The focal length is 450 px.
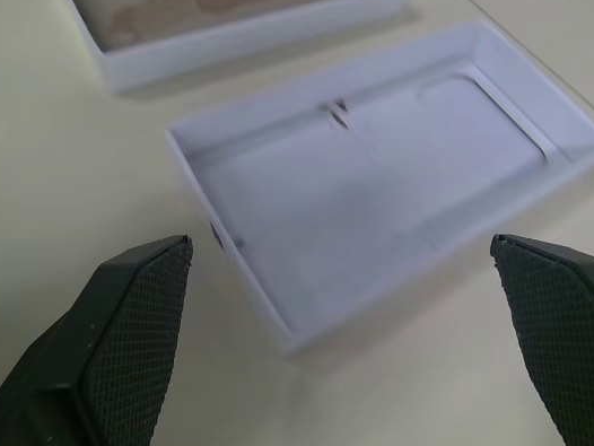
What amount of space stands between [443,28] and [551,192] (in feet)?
0.403

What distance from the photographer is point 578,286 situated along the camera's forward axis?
0.071m

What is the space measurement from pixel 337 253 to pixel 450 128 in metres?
0.101

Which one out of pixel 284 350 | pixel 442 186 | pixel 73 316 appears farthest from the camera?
pixel 442 186

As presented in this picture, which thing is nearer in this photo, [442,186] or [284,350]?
[284,350]

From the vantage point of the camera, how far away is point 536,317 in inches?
3.29

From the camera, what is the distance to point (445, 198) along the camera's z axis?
20.8cm

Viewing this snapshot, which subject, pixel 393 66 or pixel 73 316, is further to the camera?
pixel 393 66

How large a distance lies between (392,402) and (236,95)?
0.155m

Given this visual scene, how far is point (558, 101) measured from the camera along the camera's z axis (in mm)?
250

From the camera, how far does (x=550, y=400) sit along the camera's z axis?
7.8cm

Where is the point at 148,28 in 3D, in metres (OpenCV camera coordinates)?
(-0.078, -0.102, 0.232)

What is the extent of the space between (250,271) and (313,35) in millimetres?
154

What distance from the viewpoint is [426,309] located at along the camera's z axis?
17.4 cm

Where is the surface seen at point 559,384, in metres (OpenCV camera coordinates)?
(0.045, 0.028, 0.076)

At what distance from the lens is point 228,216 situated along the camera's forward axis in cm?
18.5

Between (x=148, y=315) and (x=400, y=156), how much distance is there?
167 mm

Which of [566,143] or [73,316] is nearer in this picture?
[73,316]

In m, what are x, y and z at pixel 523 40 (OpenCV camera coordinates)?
(0.143, -0.116, 0.276)

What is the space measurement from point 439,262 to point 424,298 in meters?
0.020

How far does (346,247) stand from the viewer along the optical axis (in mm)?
185

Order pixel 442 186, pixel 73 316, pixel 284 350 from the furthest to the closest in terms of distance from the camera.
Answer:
pixel 442 186
pixel 284 350
pixel 73 316

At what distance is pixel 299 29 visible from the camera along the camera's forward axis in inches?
9.77
